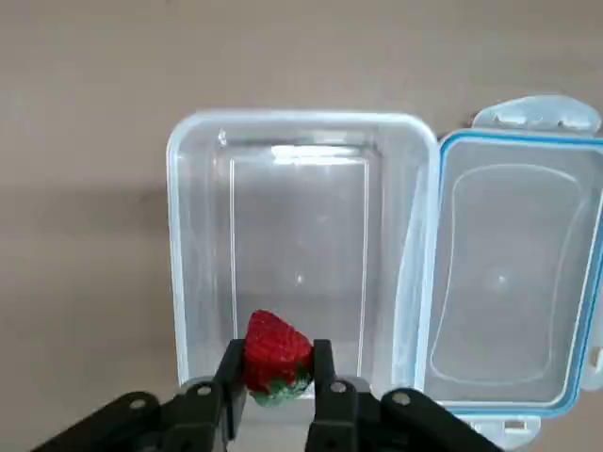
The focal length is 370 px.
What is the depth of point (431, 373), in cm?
26.3
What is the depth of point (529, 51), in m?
0.23
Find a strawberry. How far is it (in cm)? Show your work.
Pixel: (277, 350)
Opposite edges: (277, 316), (277, 403)
Span in pixels = 403 − 316 = 87 px
Actual span ≈ 3.5 cm
Distance from the camera = focal length × actual span ÷ span in pixels = 370 × 3.5 ÷ 87 = 14.9 cm
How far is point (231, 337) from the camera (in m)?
0.25
